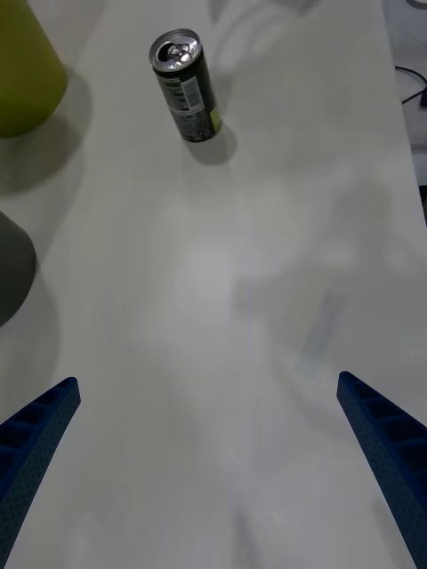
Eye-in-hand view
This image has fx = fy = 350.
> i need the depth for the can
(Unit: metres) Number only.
0.317
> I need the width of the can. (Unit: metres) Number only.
0.048
